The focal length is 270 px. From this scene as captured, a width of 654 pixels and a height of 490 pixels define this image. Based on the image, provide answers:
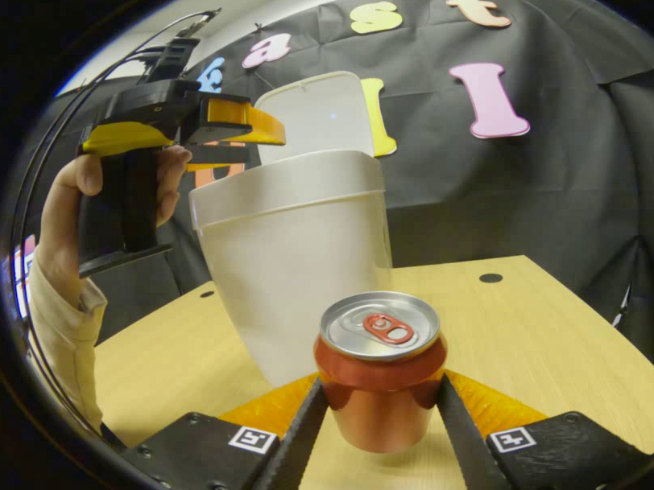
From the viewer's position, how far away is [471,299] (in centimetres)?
42.5

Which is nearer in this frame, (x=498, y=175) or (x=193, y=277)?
(x=498, y=175)

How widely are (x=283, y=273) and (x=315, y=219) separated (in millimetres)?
67

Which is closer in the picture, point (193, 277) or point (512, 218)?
point (512, 218)

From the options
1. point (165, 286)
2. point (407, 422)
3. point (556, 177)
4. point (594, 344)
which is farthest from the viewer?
point (165, 286)

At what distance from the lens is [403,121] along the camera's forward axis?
611mm

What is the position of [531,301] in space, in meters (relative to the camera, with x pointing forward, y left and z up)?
(0.346, -0.362, -0.112)

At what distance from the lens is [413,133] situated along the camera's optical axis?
0.605 metres

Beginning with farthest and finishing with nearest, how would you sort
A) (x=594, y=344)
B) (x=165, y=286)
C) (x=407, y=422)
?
1. (x=165, y=286)
2. (x=594, y=344)
3. (x=407, y=422)

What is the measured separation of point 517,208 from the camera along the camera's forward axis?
528 millimetres

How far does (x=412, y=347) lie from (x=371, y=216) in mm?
166

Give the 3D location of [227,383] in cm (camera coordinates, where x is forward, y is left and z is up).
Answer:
(32.8, 17.0, -23.3)

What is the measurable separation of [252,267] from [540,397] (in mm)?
346

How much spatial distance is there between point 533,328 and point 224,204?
44.6cm

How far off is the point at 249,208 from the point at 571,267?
0.780 m

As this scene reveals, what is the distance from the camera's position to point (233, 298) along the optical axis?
0.270 meters

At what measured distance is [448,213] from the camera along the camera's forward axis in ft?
2.009

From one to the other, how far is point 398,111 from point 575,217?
59.3 centimetres

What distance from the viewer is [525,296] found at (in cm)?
36.8

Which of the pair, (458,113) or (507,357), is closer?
(507,357)

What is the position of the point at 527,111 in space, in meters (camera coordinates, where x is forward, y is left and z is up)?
(0.437, -0.486, 0.425)

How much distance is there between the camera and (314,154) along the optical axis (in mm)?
202

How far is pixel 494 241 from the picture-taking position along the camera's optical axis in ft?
1.900
